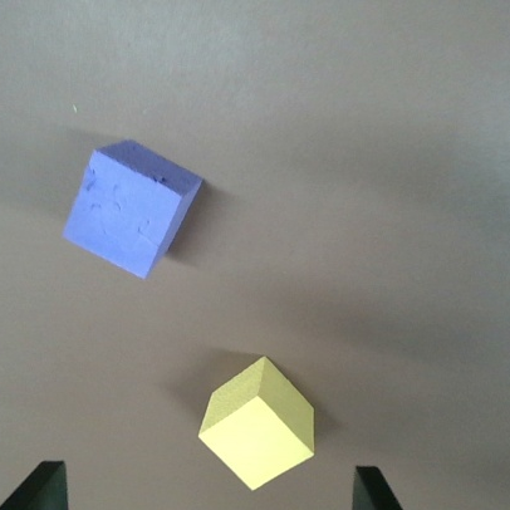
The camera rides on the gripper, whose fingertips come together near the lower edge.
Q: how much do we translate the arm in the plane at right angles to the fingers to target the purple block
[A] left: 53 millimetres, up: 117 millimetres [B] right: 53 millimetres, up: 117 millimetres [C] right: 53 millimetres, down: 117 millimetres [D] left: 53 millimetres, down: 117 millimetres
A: [A] left: 53 millimetres, up: 117 millimetres
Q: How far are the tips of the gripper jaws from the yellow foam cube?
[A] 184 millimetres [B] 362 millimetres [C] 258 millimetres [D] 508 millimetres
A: [A] 184 millimetres
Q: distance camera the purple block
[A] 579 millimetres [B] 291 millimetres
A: [B] 291 millimetres
